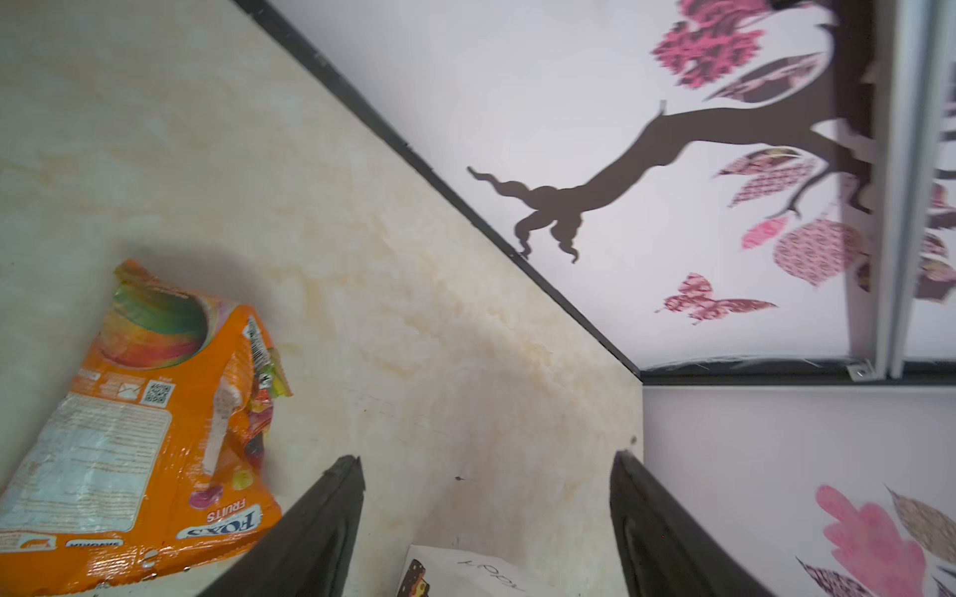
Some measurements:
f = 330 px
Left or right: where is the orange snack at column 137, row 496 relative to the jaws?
left
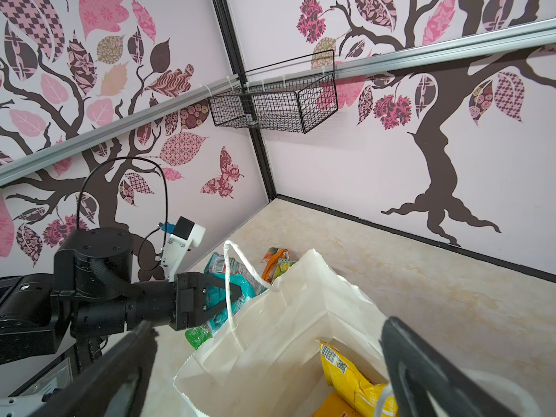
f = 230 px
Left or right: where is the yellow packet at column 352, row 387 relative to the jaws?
right
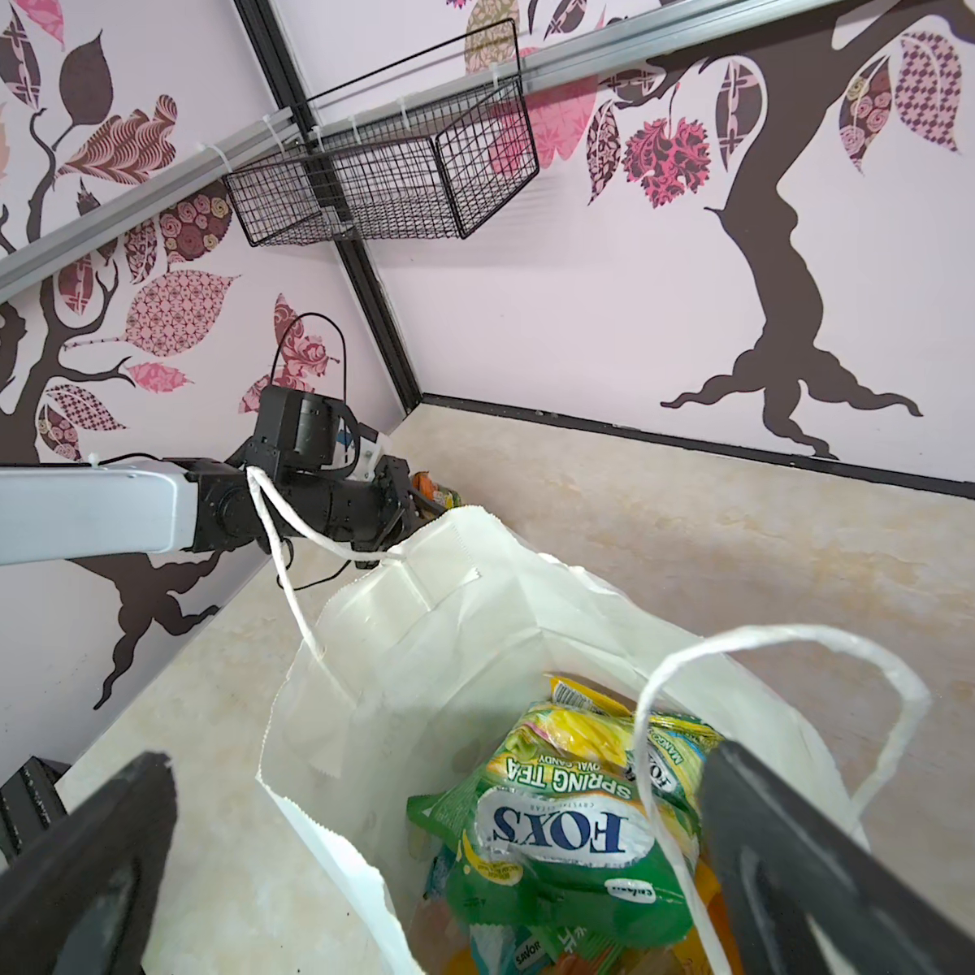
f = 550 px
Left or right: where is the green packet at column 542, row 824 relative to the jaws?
right
